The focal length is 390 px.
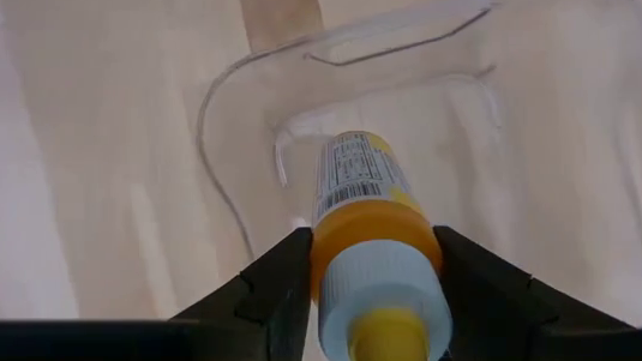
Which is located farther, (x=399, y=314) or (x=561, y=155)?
(x=561, y=155)

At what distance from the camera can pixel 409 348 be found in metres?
0.07

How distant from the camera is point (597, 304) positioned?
0.831 feet

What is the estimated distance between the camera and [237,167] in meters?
0.25

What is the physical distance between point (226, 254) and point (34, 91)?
0.505 ft

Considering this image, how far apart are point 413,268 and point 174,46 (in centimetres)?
22.0

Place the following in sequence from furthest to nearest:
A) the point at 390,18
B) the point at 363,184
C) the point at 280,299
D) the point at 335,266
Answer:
the point at 390,18
the point at 363,184
the point at 335,266
the point at 280,299

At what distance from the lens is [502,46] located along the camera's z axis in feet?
0.79

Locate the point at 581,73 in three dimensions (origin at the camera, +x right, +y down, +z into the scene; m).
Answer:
(0.170, -0.070, 0.243)

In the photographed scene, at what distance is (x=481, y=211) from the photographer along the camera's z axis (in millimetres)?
249

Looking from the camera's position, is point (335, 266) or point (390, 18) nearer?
point (335, 266)

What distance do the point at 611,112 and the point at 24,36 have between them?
0.37 meters

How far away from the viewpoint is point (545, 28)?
241 millimetres

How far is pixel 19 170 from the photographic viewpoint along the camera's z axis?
0.804 ft

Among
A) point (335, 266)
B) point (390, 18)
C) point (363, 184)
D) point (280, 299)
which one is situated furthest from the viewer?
point (390, 18)

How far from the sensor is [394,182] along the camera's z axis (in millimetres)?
111

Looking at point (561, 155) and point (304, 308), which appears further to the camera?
point (561, 155)

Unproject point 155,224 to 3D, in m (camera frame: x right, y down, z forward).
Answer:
(-0.104, 0.028, 0.248)

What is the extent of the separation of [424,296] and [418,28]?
208 millimetres

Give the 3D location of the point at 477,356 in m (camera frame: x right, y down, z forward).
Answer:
(0.030, 0.034, 0.074)

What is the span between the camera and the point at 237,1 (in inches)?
9.45

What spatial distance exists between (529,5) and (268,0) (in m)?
0.17

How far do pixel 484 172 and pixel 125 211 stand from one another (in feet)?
0.75
